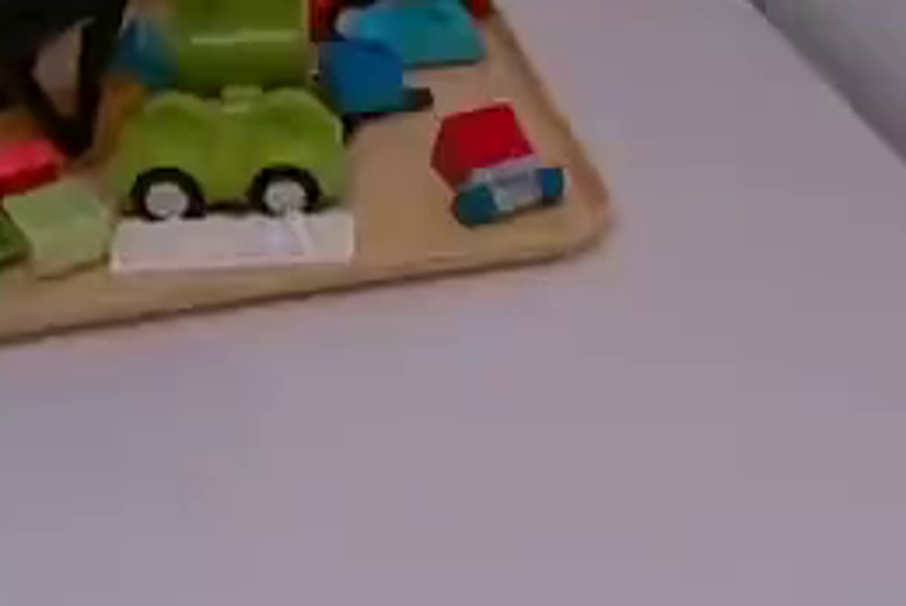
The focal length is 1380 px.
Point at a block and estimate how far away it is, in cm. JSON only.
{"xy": [61, 218], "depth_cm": 53.9}
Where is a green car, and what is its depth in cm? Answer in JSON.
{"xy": [253, 148], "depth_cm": 57.4}
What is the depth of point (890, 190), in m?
0.617
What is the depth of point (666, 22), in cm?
73.6
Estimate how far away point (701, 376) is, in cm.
51.6
